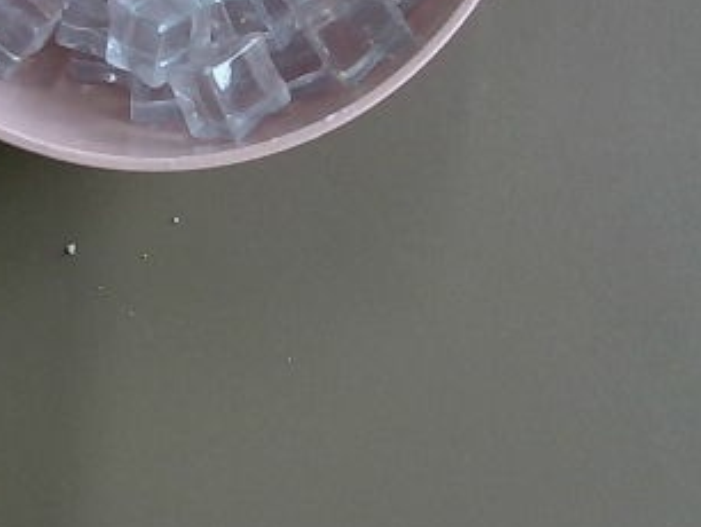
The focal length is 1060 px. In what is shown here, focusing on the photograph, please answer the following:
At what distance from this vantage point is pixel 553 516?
1.265 feet

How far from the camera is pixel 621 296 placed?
37.9cm

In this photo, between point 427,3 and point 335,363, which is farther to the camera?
point 335,363

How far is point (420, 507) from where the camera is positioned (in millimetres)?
381

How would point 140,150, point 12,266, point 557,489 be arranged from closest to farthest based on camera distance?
point 140,150, point 12,266, point 557,489

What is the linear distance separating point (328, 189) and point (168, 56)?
0.325ft

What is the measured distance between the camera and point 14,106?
0.283 meters

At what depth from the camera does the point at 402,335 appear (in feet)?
1.227

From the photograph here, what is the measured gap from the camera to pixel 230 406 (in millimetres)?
371

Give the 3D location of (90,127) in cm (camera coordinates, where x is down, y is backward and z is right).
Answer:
(-3.9, -29.5, -7.4)

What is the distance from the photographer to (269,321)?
0.369 metres

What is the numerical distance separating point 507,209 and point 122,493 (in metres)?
0.166

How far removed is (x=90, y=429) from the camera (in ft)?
1.207

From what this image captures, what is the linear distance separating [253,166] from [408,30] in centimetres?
9.7

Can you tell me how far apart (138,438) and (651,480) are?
179 millimetres

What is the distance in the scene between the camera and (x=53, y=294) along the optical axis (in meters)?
0.362

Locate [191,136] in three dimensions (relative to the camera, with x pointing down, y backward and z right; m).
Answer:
(-0.036, -0.293, -0.045)

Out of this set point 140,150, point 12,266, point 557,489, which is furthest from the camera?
point 557,489

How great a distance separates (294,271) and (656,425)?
13.7cm

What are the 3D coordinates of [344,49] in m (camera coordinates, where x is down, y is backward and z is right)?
(-0.059, -0.290, -0.002)

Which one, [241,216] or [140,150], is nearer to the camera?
[140,150]

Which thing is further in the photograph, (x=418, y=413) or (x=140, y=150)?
(x=418, y=413)

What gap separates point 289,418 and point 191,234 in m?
0.072
